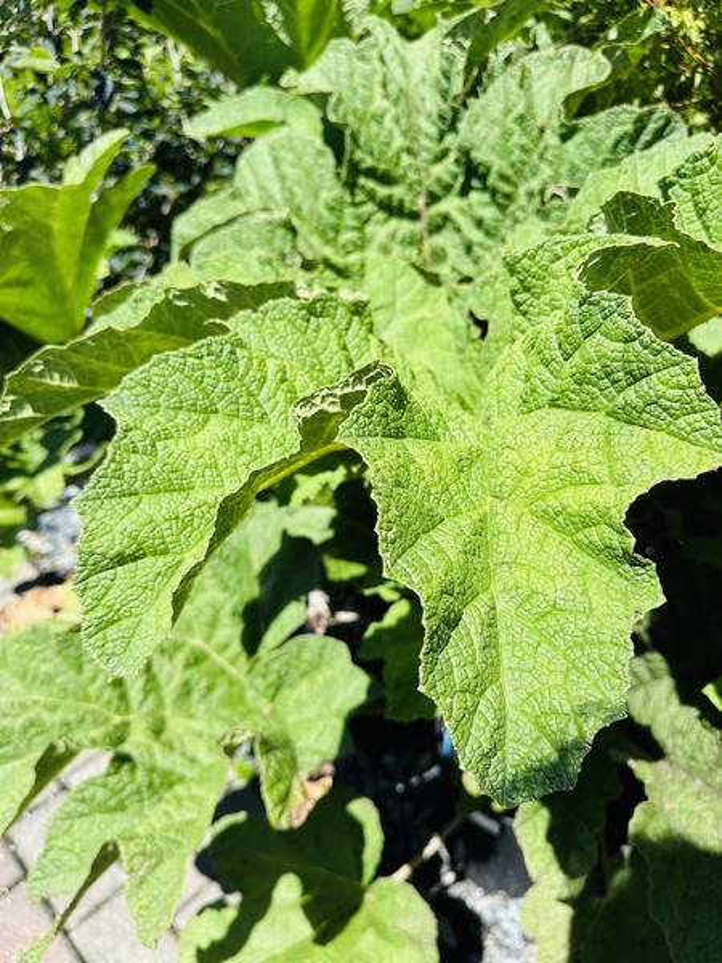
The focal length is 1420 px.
the depth at the large lobed leaf near 209,458? Tell me briefly.

About 75.8cm.

